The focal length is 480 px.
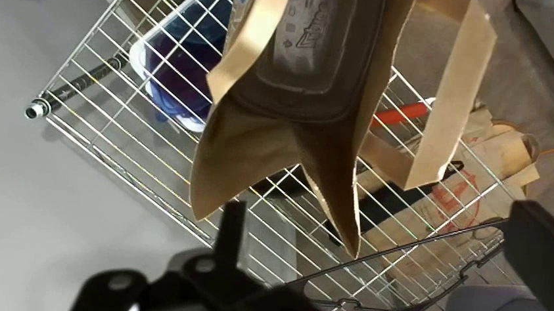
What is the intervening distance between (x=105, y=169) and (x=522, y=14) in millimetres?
1379

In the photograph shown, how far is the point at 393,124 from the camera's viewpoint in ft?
3.126

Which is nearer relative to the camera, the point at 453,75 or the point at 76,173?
the point at 453,75

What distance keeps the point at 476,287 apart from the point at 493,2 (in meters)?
1.105

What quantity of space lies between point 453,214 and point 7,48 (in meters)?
0.967

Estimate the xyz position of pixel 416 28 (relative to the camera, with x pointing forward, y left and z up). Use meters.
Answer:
(1.591, -0.459, 0.418)

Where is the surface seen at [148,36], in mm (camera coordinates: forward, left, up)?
(841, 219, 204)

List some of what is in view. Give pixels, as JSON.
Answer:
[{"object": "black hanger", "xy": [406, 243]}, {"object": "open bag", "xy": [320, 24]}]

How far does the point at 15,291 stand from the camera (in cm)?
64.6

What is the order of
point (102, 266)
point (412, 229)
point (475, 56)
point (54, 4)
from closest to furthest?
point (475, 56) < point (102, 266) < point (412, 229) < point (54, 4)

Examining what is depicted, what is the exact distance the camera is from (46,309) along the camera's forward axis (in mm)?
670

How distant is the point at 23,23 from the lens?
3.391 feet

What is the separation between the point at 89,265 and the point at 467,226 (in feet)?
2.584

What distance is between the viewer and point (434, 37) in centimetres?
159.9

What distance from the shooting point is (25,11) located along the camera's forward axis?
1065 mm

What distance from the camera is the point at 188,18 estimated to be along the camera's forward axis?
82.9 cm

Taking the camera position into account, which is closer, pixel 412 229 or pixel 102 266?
pixel 102 266

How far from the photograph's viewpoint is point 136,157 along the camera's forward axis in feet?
3.370
